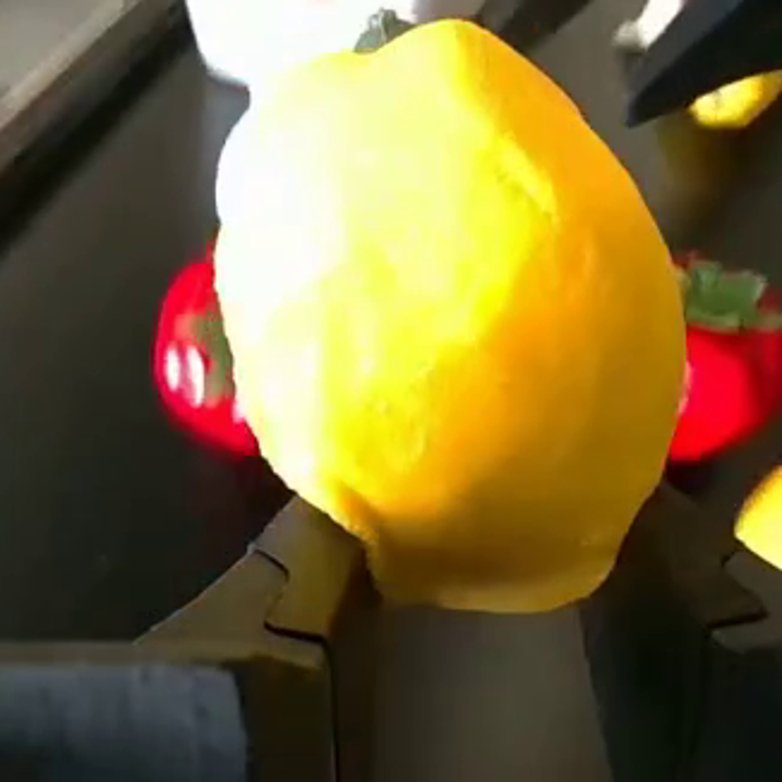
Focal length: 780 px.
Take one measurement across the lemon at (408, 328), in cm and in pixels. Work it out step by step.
Physical size ~ 4.9 cm
Edges: (232, 355), (682, 287)
Size in pixels = sqrt((682 - 232)**2 + (355 - 287)**2) = 455 px
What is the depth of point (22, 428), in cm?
27.8
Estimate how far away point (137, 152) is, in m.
0.37
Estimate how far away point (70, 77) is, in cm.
37.7
